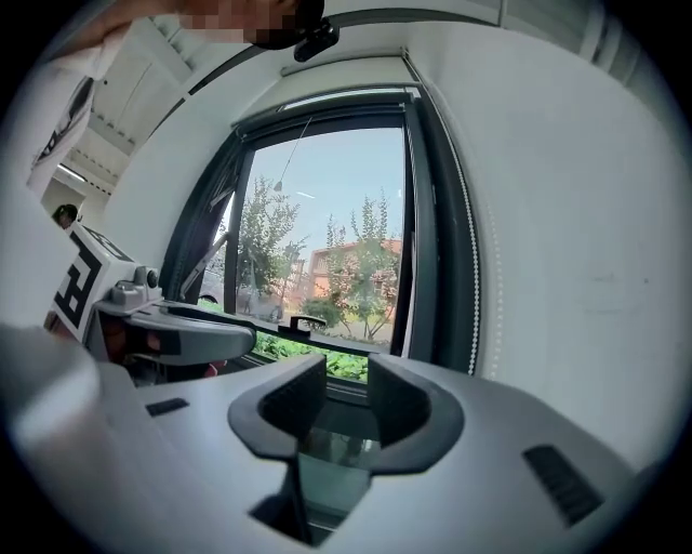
Query: Now determine: the spot at pixel [237, 170] or the spot at pixel [448, 279], which is farther from the camera?
Result: the spot at pixel [237, 170]
Query: Along the viewing direction, how far away is the spot at pixel [253, 156]?
Result: ~57.8 centimetres
Query: Depth to the spot at pixel [448, 251], please.
Result: ~22.2 centimetres
Query: Depth to the spot at pixel [438, 326], please.
Result: ~21.4 centimetres
Query: i need the depth for the spot at pixel [237, 209]
Result: ~57.0 centimetres
Query: I'm checking: the spot at pixel [323, 422] further than 10 centimetres from the camera?
Result: yes
Query: Distance between the spot at pixel [253, 156] and the spot at pixel [438, 326] please
Result: ~90.0 centimetres
